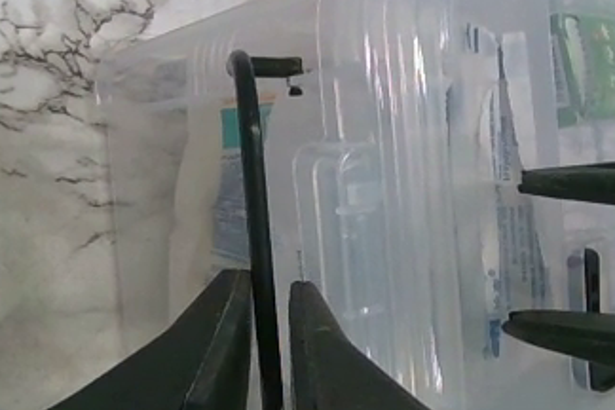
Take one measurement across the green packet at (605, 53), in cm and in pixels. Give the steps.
Actual span ≈ 3.2 cm
Endpoints: (602, 15), (611, 117)
Span in pixels = √((611 - 602)² + (117 - 15)²) = 102 px
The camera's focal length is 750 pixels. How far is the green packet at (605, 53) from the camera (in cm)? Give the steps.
Distance = focal length × actual span / span in pixels = 750 × 3.2 / 102 = 23.5 cm
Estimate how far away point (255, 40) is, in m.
0.189
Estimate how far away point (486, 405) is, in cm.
17.4
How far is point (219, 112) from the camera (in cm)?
21.5
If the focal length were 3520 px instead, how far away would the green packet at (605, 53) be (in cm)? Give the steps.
Distance = focal length × actual span / span in pixels = 3520 × 3.2 / 102 = 110.4 cm
